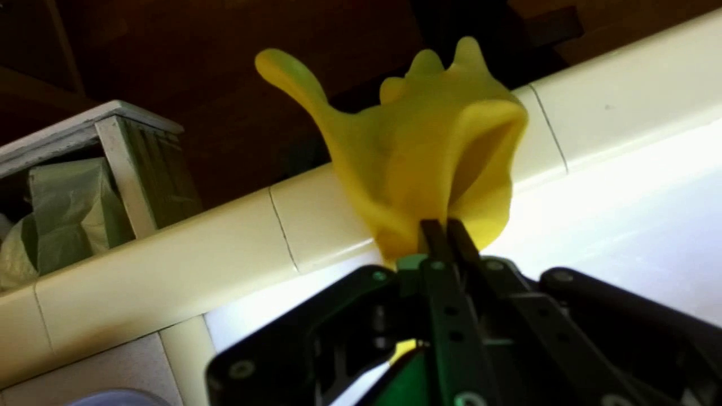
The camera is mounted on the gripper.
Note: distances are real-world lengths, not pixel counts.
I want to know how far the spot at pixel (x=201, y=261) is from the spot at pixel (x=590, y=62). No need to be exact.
24cm
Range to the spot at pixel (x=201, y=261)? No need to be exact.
24cm
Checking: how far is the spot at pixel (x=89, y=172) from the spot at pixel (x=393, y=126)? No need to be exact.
31cm
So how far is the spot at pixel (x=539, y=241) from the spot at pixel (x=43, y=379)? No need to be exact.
39cm
